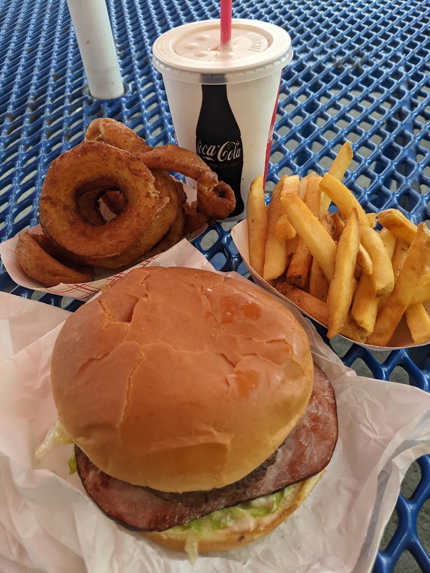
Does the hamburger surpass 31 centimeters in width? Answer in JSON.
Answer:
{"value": false}
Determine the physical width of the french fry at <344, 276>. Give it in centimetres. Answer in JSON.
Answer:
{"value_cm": 1.1}
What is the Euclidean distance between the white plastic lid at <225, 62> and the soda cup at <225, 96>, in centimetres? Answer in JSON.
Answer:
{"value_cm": 1.9}
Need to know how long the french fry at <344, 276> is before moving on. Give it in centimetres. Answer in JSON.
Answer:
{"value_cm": 7.2}
